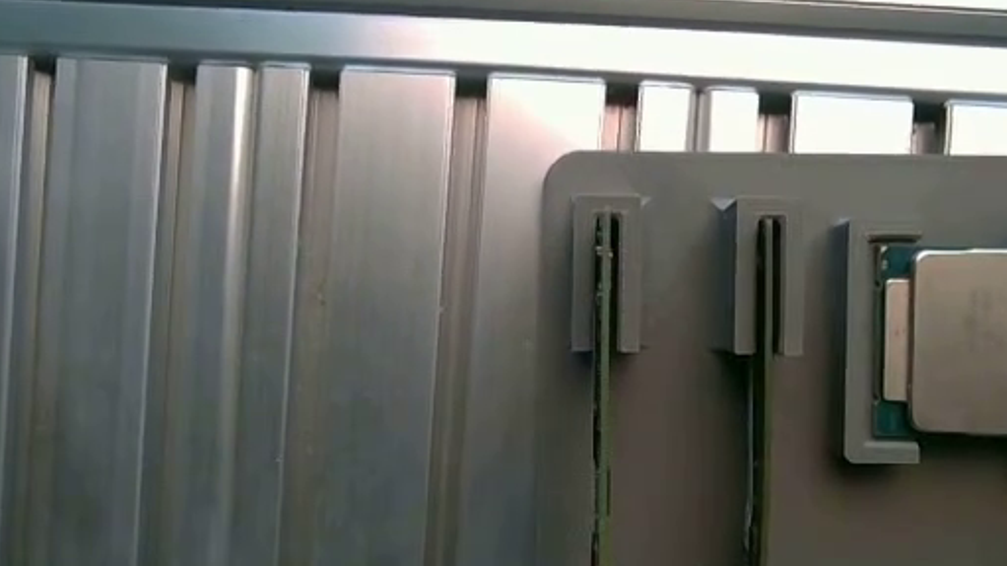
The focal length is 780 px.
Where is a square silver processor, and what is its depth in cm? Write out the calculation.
Position in the image: (992, 310)
Opposite edges: (993, 251), (993, 434)
Size in the image = 434 - 251 = 183 px
Real size ≈ 4.3 cm
Depth = focal length · real size / size in the image = 780 · 4.3 / 183 = 18.3 cm
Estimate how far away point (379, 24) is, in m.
0.21
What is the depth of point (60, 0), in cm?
21.2
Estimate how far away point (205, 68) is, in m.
0.21
